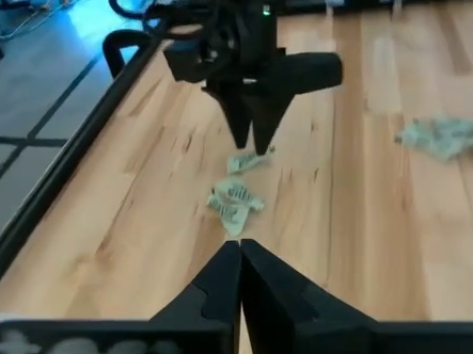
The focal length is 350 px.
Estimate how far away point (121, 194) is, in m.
0.413
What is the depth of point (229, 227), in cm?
34.7
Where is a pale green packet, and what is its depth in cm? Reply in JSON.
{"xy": [231, 187], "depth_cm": 37.4}
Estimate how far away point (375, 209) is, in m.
0.332
